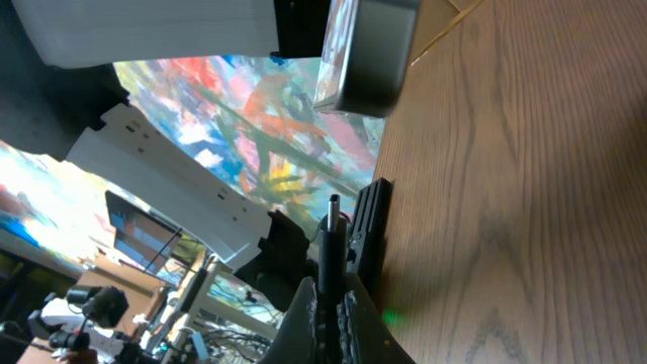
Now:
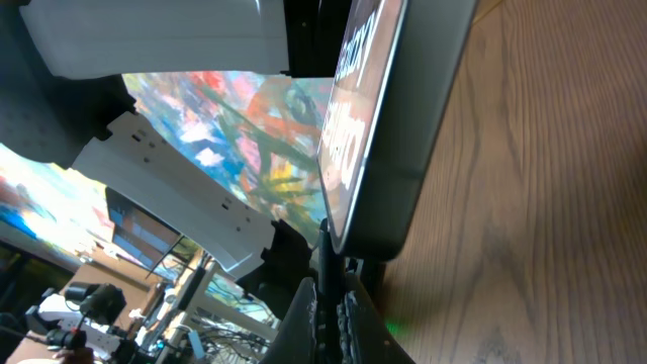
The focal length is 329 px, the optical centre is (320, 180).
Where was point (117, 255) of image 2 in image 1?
[120, 260]
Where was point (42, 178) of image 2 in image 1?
[43, 185]
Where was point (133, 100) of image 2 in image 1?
[127, 93]
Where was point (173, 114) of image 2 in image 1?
[171, 116]
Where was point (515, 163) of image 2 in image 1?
[509, 146]
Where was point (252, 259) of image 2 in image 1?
[249, 248]
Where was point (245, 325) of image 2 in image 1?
[249, 326]
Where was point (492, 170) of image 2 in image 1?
[488, 155]
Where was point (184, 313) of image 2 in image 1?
[187, 315]
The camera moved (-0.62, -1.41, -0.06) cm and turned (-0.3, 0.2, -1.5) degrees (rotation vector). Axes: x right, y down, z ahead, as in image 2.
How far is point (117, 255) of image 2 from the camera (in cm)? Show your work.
Same point in image 1: (120, 260)
Lens distortion: small
With the camera's turn undone = (120, 260) rotated by (0.3, -0.2, 1.5) degrees = (117, 253)
Shift in y = 253 − 255 = -2 px, too small to triangulate
Depth ≈ 300.3 cm
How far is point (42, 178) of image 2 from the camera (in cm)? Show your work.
Same point in image 1: (43, 185)
Lens distortion: small
With the camera's turn undone = (43, 185) rotated by (0.3, -0.2, 1.5) degrees = (41, 176)
Shift in y = 176 − 178 = -2 px, too small to triangulate
Depth ≈ 217.8 cm
